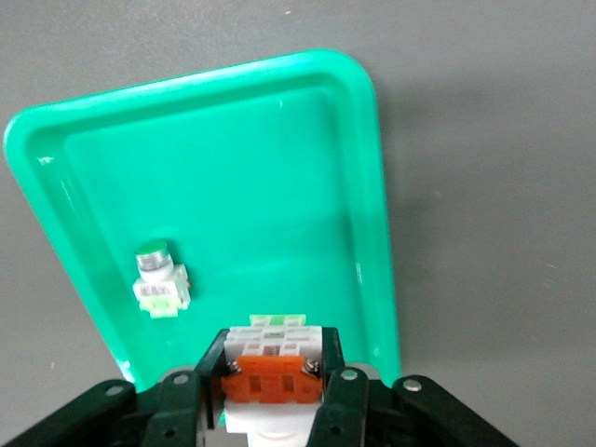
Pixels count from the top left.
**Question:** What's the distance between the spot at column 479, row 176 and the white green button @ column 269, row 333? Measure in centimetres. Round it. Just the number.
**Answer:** 23

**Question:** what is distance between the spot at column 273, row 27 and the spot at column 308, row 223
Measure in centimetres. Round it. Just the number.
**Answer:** 15

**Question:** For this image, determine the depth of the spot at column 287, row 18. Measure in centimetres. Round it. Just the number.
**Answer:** 24

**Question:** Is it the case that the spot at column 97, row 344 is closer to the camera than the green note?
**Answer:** green note not found

